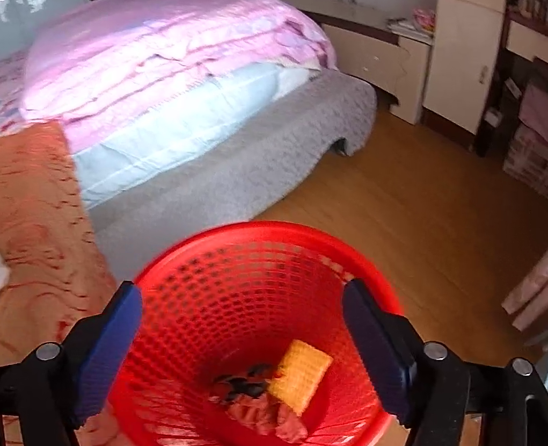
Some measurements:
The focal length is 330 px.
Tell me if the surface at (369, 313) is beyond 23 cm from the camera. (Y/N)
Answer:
N
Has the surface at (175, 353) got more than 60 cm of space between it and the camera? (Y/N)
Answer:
N
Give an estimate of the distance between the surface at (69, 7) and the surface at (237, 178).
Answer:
My estimate is 331.1 cm.
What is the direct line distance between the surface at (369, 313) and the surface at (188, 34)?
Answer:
Looks like 80.2 cm.
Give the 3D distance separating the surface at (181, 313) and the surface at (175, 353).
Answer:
~4.2 cm
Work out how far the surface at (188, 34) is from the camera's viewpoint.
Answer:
It's about 69.1 cm away.
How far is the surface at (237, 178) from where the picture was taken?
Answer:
The depth is 86.4 cm.
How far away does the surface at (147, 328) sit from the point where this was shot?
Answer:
Close to 24.4 cm.
